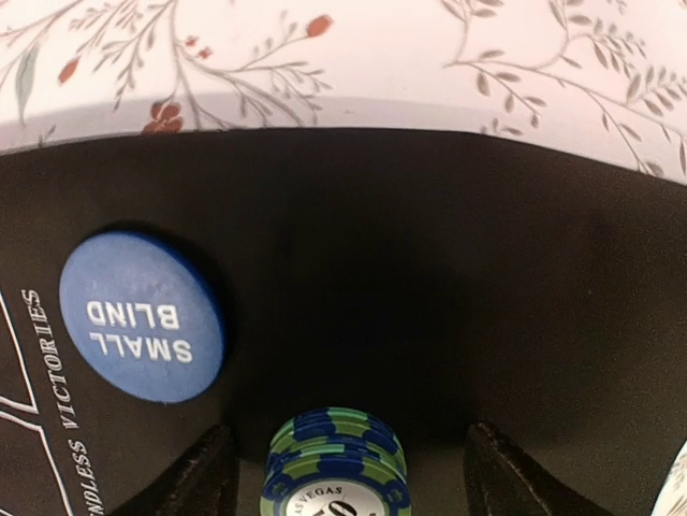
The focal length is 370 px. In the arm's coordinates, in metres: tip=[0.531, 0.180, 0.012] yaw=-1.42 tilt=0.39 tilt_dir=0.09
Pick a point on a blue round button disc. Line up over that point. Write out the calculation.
Blue round button disc: at (142, 316)
Spot straight below the gripper: (350, 443)
Error right in the picture ≈ -0.050 m
Error up in the picture ≈ 0.040 m
Picture right, in the arm's axes = (cos(yaw), sin(yaw)) = (cos(-1.42), sin(-1.42)) = (0.150, -0.989)
Picture up, in the arm's axes = (-sin(yaw), cos(yaw)) = (0.989, 0.150)
Move = error right × picture right + error up × picture up = -0.050 × (0.150, -0.989) + 0.040 × (0.989, 0.150) = (0.032, 0.055) m
Target = tip + move = (0.531, 0.180) + (0.032, 0.055) = (0.563, 0.235) m
Length of the move = √(0.032² + 0.055²) = 0.064 m
Lined up before moving (within 0.02 m)? 0.064 ≥ 0.02, so no
